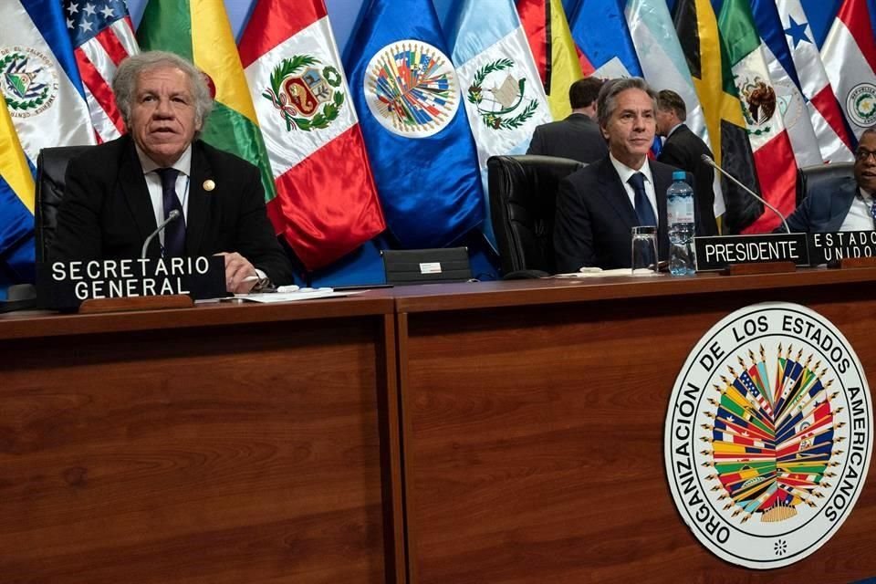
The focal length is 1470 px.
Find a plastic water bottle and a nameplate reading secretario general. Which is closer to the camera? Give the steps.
Plastic water bottle: at (680, 224), depth ≈ 344.3 cm
Nameplate reading secretario general: at (128, 278), depth ≈ 243.9 cm
Depths: 243.9 < 344.3
Answer: nameplate reading secretario general
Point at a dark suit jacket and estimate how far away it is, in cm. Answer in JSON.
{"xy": [131, 215], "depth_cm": 321.3}
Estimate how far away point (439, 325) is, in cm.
247.4
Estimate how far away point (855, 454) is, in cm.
273.4
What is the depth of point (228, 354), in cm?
236.9
